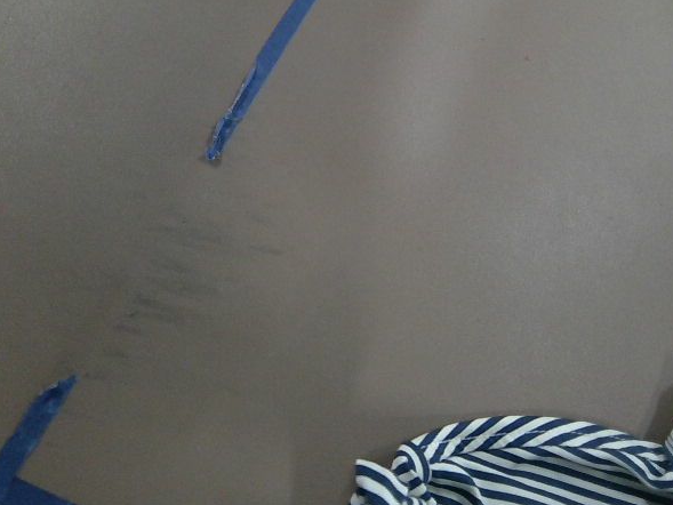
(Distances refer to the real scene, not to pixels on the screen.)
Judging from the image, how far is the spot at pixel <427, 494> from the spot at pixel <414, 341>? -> 2.4 inches
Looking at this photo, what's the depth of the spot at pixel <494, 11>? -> 11.9 inches
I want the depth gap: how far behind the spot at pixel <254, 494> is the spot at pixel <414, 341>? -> 1.2 inches
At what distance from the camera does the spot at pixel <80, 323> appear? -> 8.2 inches
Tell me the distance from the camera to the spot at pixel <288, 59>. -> 10.5 inches
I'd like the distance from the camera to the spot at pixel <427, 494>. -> 7.9 inches
